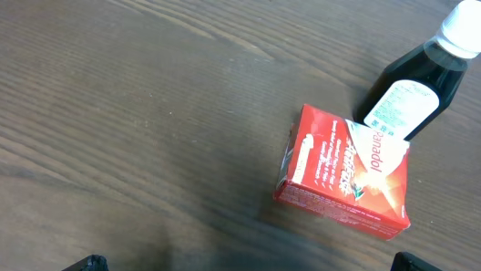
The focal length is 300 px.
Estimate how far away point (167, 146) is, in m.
0.219
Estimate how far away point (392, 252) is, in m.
0.209
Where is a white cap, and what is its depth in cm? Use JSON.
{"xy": [474, 24], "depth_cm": 17.3}
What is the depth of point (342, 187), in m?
0.192
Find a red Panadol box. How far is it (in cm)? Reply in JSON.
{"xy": [342, 177], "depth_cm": 19.5}
